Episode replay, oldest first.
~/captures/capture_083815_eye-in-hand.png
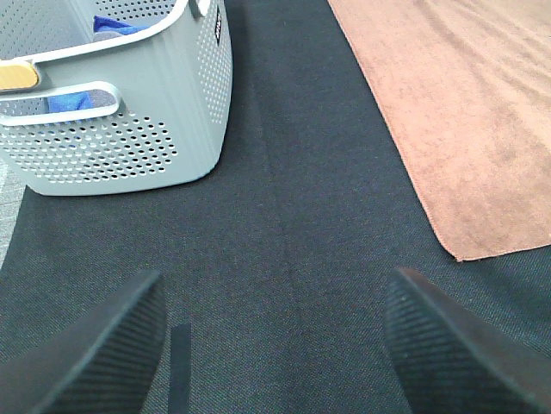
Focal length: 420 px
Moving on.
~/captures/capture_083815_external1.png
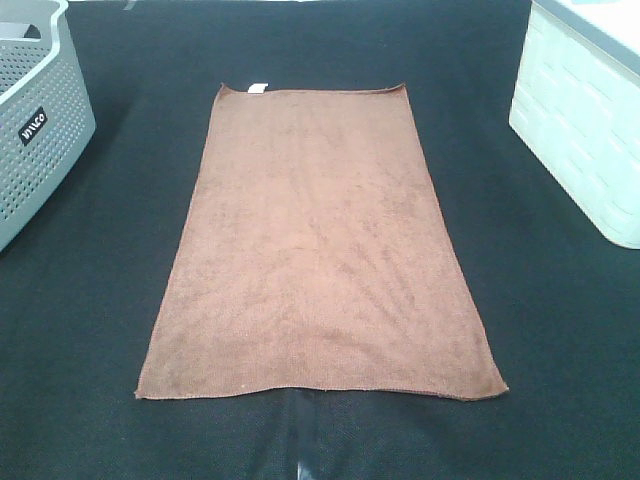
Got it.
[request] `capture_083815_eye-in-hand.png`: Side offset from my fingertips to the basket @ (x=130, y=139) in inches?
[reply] left: 5.2 inches
